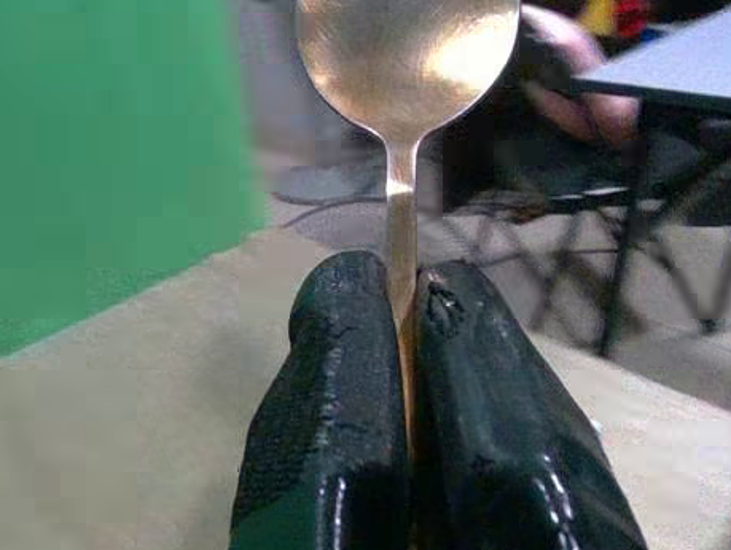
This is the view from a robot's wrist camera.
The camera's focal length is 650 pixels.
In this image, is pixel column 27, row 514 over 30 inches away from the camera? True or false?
False

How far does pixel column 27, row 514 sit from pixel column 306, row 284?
10.2 inches

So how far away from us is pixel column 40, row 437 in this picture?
13.1 inches

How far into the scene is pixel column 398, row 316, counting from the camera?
3.5 inches

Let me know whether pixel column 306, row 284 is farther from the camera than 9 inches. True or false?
False

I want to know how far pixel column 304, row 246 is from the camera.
19.0 inches

